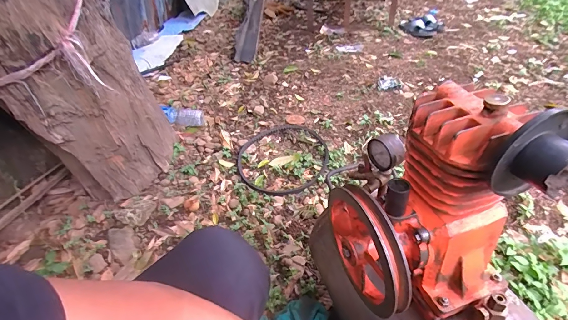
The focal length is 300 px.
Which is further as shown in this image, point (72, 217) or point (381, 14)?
point (381, 14)

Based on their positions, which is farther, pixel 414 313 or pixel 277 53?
pixel 277 53

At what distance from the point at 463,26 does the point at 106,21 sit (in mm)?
2116

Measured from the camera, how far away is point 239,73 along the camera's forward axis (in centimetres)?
163.4

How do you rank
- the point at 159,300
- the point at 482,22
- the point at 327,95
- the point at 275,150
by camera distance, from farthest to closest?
1. the point at 482,22
2. the point at 327,95
3. the point at 275,150
4. the point at 159,300

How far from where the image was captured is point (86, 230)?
83.5 cm

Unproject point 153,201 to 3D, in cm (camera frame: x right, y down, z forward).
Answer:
(-38.3, 12.0, 88.4)

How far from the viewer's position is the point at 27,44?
58.9 cm

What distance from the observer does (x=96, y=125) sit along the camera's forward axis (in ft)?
2.49

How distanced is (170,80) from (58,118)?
0.88 meters

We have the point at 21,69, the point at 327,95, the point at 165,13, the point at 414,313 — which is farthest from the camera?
the point at 165,13

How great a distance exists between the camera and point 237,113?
128.4cm

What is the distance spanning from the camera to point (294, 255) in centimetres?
76.5

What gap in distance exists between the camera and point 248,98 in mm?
1389

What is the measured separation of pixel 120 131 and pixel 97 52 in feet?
0.66

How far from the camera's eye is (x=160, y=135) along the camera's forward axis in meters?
0.94

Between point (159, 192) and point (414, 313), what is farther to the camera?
point (159, 192)

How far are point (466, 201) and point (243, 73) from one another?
148.3 centimetres

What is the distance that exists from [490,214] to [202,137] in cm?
99.8

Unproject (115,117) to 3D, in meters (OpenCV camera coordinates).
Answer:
(-0.434, -0.110, 0.779)

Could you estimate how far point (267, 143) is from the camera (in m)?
1.12

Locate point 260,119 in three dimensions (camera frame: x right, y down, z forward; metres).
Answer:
(-0.096, -0.165, 1.240)

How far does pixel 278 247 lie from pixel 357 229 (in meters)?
0.48
